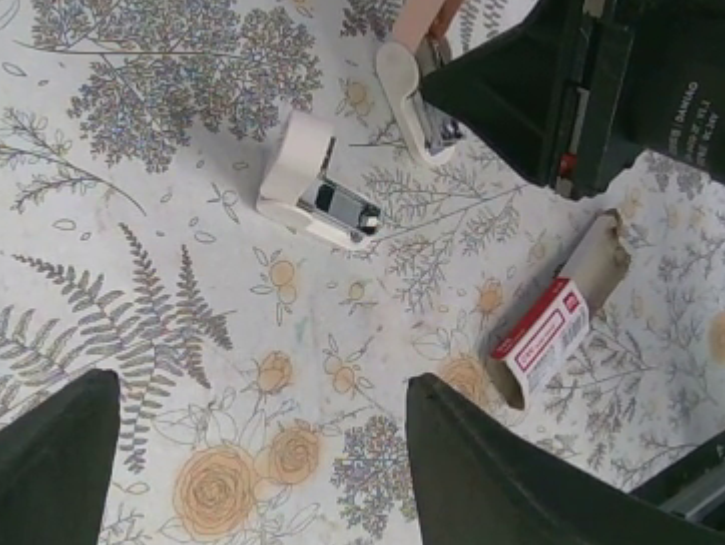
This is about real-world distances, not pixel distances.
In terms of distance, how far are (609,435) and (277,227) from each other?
0.271 m

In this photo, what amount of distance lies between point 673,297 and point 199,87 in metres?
0.362

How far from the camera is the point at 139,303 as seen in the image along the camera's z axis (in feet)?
1.000

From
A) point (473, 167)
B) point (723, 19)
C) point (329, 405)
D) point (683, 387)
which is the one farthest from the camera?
point (683, 387)

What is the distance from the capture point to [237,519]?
0.333 m

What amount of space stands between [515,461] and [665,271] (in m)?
0.471

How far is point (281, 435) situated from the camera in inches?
13.66

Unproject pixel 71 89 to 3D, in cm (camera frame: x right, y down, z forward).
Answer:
(-11.1, -7.0, 28.7)

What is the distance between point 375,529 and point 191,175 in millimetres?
194

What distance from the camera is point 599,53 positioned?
271 mm

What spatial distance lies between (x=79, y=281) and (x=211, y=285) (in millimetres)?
57

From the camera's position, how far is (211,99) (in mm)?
325

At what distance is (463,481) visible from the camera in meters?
0.106

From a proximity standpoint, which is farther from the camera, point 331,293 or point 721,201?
point 721,201

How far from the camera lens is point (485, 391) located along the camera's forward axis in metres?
0.429

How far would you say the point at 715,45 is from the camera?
0.262 meters

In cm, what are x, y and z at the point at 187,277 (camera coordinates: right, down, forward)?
(-7.3, 0.2, 31.8)

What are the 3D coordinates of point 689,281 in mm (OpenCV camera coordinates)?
(219, 6, 551)

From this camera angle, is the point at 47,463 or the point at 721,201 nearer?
the point at 47,463

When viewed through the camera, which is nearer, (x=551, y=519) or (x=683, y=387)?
(x=551, y=519)

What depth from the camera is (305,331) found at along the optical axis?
355 mm

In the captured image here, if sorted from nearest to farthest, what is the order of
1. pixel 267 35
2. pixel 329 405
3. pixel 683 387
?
pixel 267 35, pixel 329 405, pixel 683 387

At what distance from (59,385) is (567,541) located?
0.827ft
